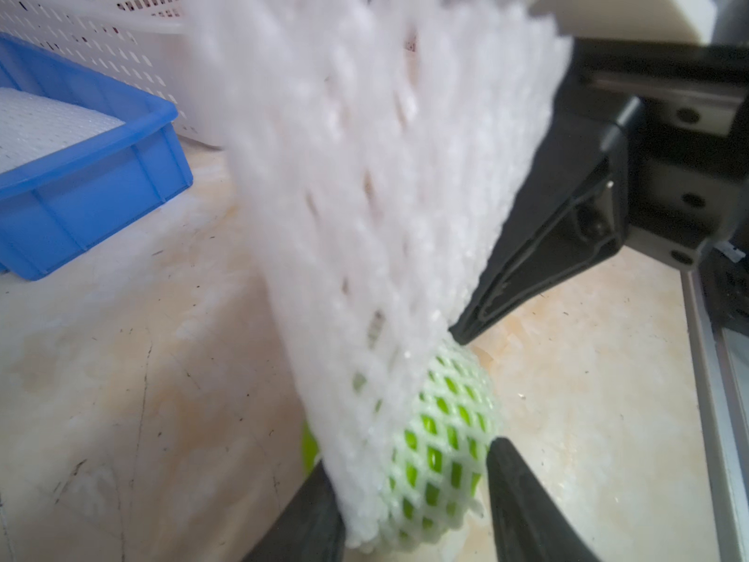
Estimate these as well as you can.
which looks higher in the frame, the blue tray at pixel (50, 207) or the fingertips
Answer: the blue tray at pixel (50, 207)
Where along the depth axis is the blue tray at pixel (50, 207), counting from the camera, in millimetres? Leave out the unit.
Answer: 185
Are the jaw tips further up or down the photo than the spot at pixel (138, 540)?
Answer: up
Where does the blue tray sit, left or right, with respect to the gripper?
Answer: left
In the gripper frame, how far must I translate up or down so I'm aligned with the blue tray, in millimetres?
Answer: up by 39
